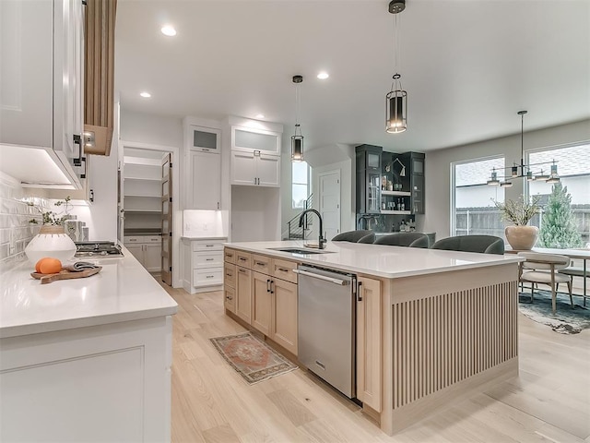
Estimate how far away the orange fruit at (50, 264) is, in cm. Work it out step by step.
Edges: (35, 265), (62, 265)
Real size ~ 11.4 cm
Size in pixels = 62 - 35 = 27 px
Focal length ~ 330 px
Distance = focal length * real size / size in pixels = 330 * 11.4 / 27 = 139.3 cm
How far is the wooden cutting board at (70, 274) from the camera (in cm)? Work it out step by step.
Edges: (32, 278), (101, 270)
Real size ~ 28.8 cm
Size in pixels = sqrt((101 - 32)**2 + (278 - 270)**2) = 69 px
Distance = focal length * real size / size in pixels = 330 * 28.8 / 69 = 137.7 cm
